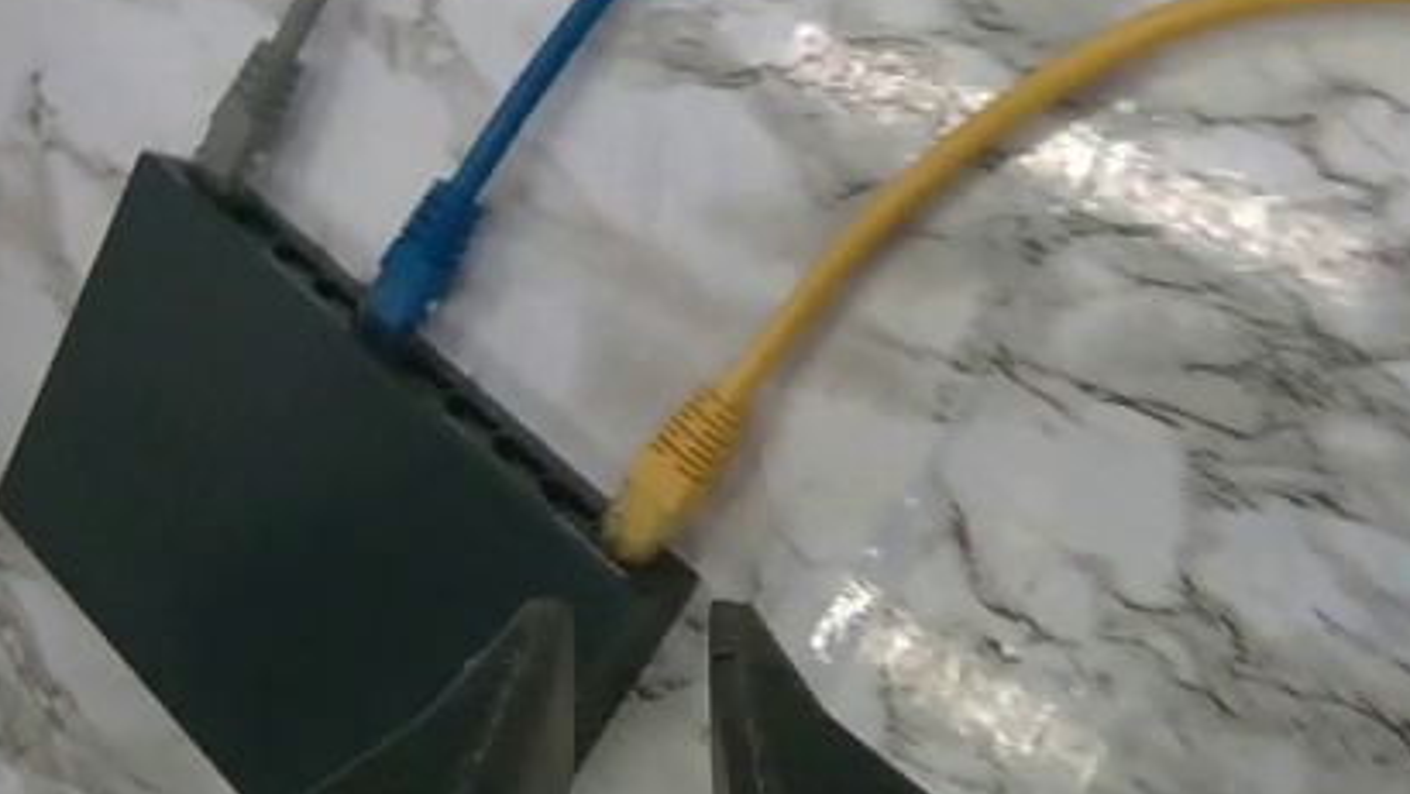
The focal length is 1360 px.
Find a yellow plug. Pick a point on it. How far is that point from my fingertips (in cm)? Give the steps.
Where the fingertips would meet: at (638, 629), depth: about 14.9 cm
Yellow plug: at (672, 476), depth: about 24.3 cm
Ahead = object depth - fingertip depth = 24.3 - 14.9 = 9.4 cm
Right of the fingertips: about 0.2 cm
Down from the fingertips: about -1.5 cm
Straight-line distance = sqrt(ahead^2 + right^2 + down^2) = sqrt(9.4^2 + 0.2^2 + (-1.5)^2) = 9.5 cm
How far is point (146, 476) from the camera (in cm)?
30.1
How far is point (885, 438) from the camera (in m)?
0.240
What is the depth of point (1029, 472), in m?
0.227
